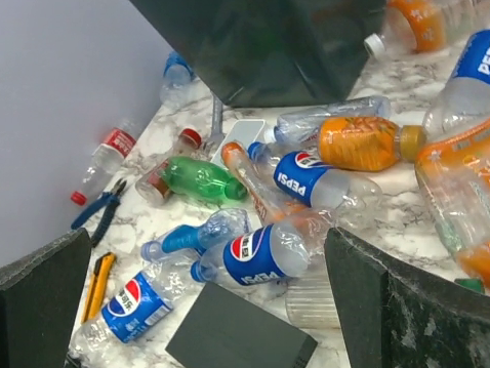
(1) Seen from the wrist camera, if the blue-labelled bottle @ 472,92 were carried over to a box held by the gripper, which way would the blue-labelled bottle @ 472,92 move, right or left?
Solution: left
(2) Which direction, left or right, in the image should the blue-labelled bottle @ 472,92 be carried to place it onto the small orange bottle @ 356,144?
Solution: left
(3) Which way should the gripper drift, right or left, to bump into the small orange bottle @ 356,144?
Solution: right
